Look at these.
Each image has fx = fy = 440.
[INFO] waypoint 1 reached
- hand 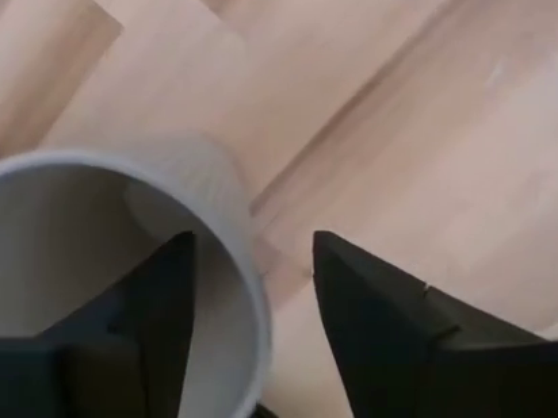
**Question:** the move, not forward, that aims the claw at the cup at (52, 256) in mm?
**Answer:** 68 mm left / 23 mm down.

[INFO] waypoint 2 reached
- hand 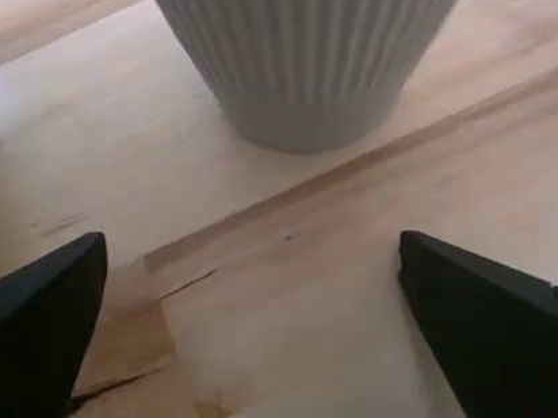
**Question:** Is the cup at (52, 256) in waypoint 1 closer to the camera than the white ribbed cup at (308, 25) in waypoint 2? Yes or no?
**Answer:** No.

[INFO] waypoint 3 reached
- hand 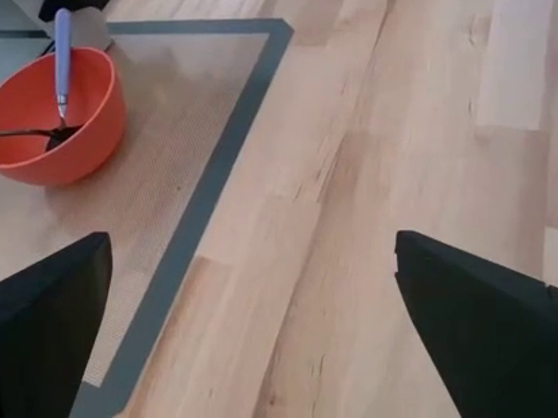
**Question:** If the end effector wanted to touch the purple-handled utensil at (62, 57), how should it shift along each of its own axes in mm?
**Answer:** 162 mm left / 21 mm up / 345 mm forward.

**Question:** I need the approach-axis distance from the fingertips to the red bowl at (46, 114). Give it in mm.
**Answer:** 357 mm.

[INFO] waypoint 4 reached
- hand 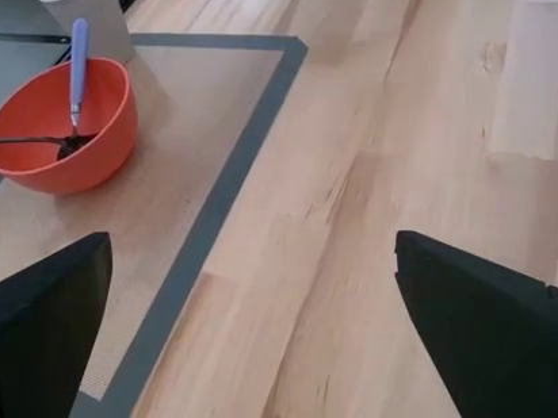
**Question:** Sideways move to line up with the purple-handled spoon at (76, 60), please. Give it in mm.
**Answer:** 151 mm left.

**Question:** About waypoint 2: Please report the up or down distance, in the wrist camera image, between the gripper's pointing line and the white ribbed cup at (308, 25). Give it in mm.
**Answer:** 55 mm up.

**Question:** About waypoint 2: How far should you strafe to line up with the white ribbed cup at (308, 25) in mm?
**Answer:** 4 mm right.

